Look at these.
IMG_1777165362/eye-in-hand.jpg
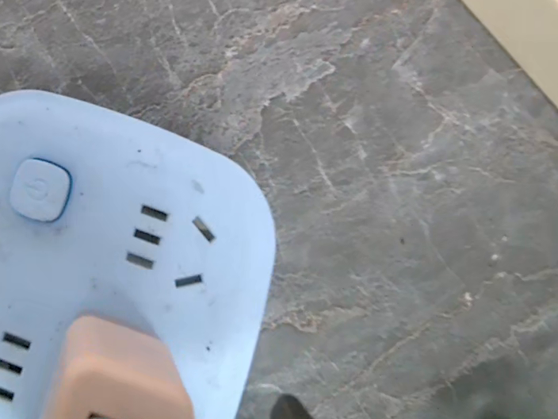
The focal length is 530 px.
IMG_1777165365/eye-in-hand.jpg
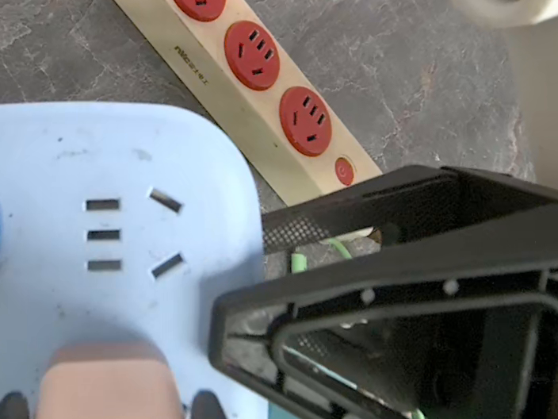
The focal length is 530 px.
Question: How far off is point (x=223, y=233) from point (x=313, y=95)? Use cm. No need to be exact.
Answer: about 20cm

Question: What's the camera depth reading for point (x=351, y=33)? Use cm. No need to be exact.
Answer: about 40cm

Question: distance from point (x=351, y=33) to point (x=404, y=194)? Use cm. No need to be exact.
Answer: about 26cm

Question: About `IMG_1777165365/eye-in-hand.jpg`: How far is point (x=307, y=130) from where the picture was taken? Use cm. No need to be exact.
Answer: about 30cm

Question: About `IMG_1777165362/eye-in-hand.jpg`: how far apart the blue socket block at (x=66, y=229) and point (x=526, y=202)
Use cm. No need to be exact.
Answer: about 16cm

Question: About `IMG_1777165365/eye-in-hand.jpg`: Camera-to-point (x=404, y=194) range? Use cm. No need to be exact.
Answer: about 16cm

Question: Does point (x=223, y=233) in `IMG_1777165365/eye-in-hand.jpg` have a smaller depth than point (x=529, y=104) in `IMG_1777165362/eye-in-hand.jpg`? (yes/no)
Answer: yes

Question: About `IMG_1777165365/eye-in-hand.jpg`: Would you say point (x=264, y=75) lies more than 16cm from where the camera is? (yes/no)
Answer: yes

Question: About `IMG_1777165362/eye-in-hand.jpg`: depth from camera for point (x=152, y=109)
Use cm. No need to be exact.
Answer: about 17cm

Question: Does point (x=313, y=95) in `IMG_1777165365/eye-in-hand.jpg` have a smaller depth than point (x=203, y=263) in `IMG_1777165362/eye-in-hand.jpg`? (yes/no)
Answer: no

